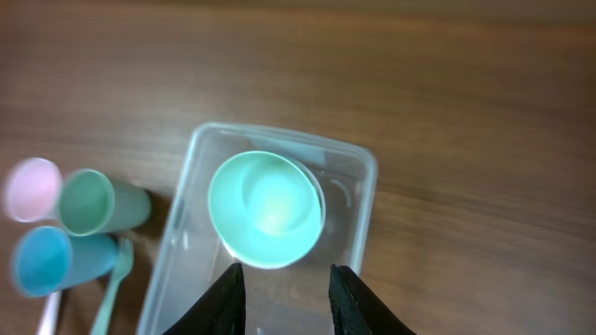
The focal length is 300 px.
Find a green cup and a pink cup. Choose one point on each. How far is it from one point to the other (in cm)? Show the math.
Green cup: at (96, 192), depth ≈ 37.6 cm
Pink cup: at (33, 180), depth ≈ 36.7 cm
Difference in the image plane ≈ 7.2 cm
Depth difference = 37.6 − 36.7 = 0.9 cm
Straight-line distance = √(difference in the image plane² + depth difference²) = √(7.2² + 0.9²) = 7.3 cm
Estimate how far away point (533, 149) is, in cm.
33.3
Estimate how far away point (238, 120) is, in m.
0.41
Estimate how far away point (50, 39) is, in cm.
49.7
